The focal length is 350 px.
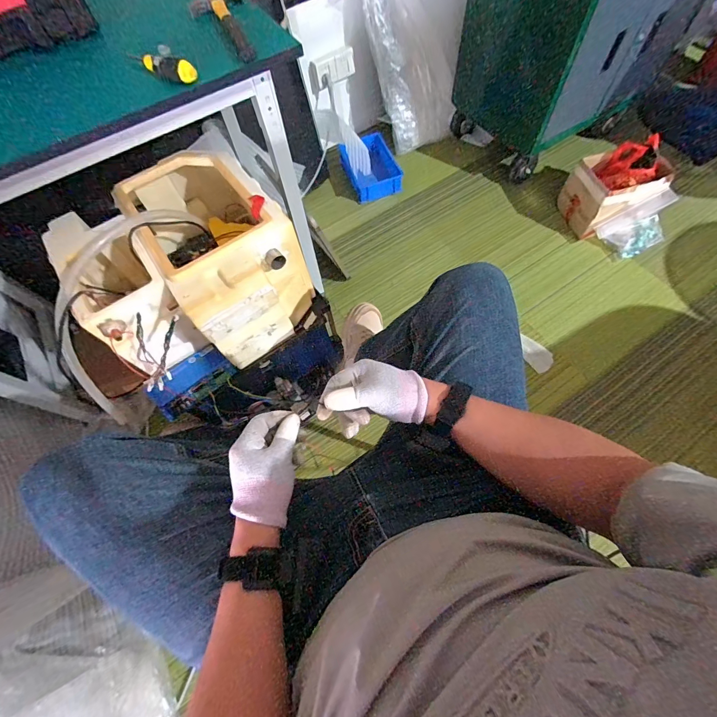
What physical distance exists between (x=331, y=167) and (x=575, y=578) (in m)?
1.591

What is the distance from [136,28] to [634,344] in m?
1.516

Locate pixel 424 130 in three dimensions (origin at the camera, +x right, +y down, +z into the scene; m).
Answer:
(0.296, -1.019, 1.562)

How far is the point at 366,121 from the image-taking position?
5.099 feet

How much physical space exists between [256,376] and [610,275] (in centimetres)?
126.9

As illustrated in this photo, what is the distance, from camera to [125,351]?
0.622 metres

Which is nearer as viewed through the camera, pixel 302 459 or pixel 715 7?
pixel 302 459

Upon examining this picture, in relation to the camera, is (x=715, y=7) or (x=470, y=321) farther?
(x=715, y=7)

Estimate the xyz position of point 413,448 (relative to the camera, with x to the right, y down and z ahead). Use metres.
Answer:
(0.071, 0.116, 0.438)

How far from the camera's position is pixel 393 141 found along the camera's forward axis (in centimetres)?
153.3

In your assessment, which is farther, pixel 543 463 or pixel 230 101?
pixel 230 101

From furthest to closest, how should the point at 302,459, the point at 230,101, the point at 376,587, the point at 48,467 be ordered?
the point at 302,459 > the point at 230,101 > the point at 48,467 > the point at 376,587

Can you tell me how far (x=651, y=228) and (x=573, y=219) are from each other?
255 millimetres

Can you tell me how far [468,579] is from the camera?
0.830 ft

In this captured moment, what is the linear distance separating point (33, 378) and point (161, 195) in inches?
29.79

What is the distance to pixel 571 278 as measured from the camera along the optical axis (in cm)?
124.3

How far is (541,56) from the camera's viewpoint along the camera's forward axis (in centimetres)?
114.1

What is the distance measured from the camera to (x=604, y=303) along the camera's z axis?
1194mm

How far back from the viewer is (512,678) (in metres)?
0.191

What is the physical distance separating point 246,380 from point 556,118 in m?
1.619

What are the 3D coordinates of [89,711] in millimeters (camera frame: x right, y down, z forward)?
(-493, 650, 633)

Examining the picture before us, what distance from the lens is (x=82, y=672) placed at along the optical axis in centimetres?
65.8

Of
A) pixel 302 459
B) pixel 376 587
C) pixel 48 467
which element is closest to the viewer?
pixel 376 587
